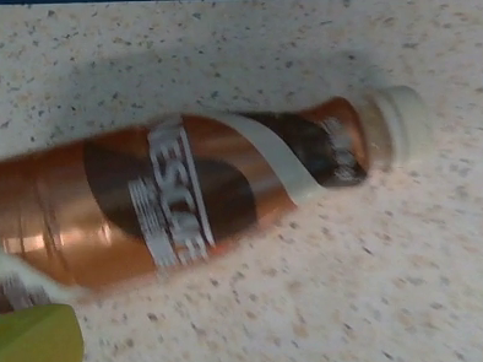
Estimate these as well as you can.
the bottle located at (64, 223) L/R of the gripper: Left.
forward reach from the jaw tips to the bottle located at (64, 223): 5 cm.
